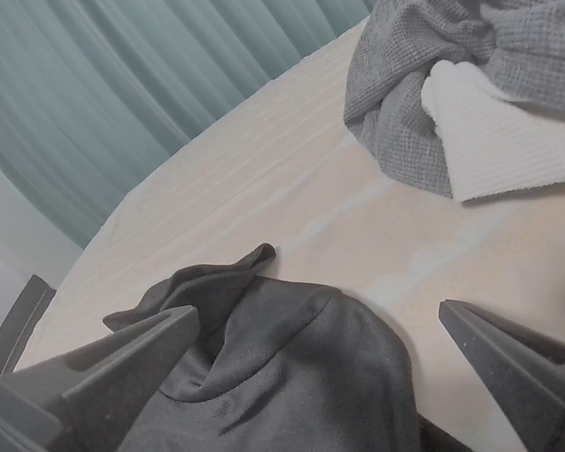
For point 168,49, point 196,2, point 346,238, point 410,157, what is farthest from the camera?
point 168,49

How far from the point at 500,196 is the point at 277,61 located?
4.253 feet

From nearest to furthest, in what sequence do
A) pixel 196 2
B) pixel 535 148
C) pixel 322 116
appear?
pixel 535 148, pixel 322 116, pixel 196 2

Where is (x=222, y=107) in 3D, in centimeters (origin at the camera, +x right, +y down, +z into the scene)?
(-33.4, -61.9, 129.2)

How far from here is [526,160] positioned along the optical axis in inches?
3.18

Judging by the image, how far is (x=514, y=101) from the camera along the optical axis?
78mm

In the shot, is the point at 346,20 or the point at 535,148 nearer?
the point at 535,148

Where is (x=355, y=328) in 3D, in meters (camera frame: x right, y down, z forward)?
(0.031, 0.046, 0.112)

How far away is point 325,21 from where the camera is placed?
98.1 cm

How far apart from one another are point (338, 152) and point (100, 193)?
2.03m

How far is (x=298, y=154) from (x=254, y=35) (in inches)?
44.23

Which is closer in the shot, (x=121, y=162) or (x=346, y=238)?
(x=346, y=238)

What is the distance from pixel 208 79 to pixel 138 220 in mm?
931

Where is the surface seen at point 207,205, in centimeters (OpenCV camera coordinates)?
(-10.7, -2.7, 36.6)

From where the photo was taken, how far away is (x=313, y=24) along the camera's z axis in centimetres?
99.3

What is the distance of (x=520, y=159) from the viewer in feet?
0.27

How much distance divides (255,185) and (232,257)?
0.11 meters

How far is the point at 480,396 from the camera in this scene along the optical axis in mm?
70

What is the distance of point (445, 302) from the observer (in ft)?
0.30

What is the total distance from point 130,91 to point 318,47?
1.05 metres

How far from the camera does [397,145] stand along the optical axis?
148mm

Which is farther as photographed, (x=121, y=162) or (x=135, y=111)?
(x=121, y=162)

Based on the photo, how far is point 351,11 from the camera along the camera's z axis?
94.2 cm
